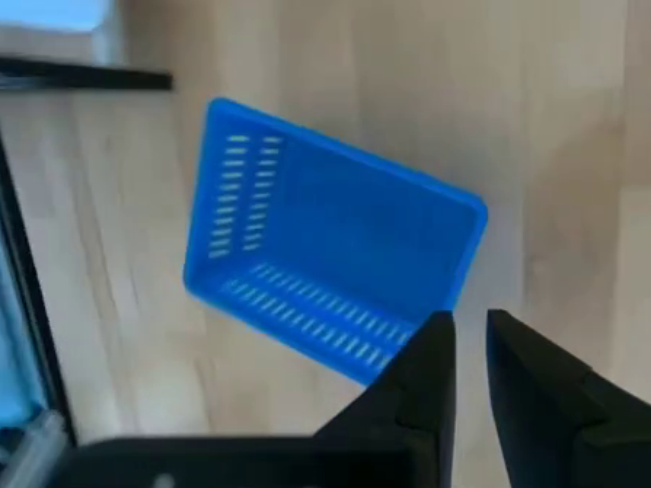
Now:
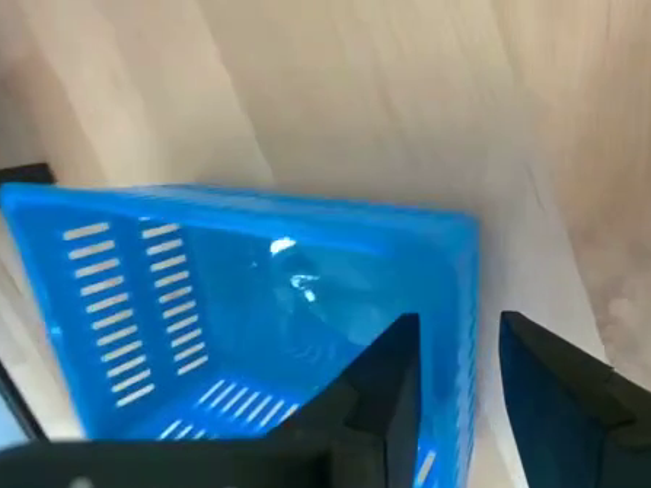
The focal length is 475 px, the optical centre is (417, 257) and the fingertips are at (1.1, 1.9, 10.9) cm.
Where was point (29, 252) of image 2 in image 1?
[213, 144]
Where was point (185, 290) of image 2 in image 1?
[267, 194]
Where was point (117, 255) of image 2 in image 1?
[243, 159]
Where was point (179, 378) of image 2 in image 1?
[243, 251]
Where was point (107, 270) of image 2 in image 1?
[237, 166]
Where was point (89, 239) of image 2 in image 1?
[237, 144]
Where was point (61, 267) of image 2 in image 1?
[220, 157]
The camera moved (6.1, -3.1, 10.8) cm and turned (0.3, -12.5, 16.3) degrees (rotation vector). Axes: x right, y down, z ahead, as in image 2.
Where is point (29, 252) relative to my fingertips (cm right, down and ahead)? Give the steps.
Same point in image 1: (213, 144)
Lens distortion: small
Corrected for the turn = (213, 144) rotated by (-0.3, 12.5, -16.3) degrees = (305, 198)
Disparity in x = 305 - 29 = 276 px
Pixels from centre = 305 - 417 = -112 px
Depth = (focal length × move right - pixels from centre × move ahead) / disparity = (475 × 6.1 - (-112) × 10.8) / 276 = (2897.5 - (-1209.6)) / 276 = 4107.1 / 276 = 14.9 cm
Right of the camera = (x - centre x) × depth / focal length = (29 - 417) × 14.9 / 475 = -12.2 cm
Down from the camera = (y - centre y) × depth / focal length = (252 - 257) × 14.9 / 475 = -0.2 cm
From the fingertips = (right, down, depth) - fingertips = (-12.2, -0.2, 14.9) - (1.1, 1.9, 10.9) = (-13.3, -2.1, 4.0) cm
Would closing now pinch that exact spot? no
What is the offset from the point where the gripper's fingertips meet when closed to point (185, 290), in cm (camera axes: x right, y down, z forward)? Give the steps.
Same point in image 1: (267, 194)
Lens distortion: small
Corrected for the turn = (267, 194) rotated by (-0.3, 12.5, -16.3) degrees = (363, 228)
Disparity in x = 363 - 185 = 178 px
Pixels from centre = 363 - 417 = -54 px
Depth = (focal length × move right - pixels from centre × move ahead) / disparity = (475 × 6.1 - (-54) × 10.8) / 178 = (2897.5 - (-583.2)) / 178 = 3480.7 / 178 = 19.6 cm
Right of the camera = (x - centre x) × depth / focal length = (185 - 417) × 19.6 / 475 = -9.6 cm
Down from the camera = (y - centre y) × depth / focal length = (290 - 257) × 19.6 / 475 = 1.4 cm
From the fingertips = (right, down, depth) - fingertips = (-9.6, 1.4, 19.6) - (1.1, 1.9, 10.9) = (-10.7, -0.5, 8.7) cm
Would closing now pinch that exact spot? no
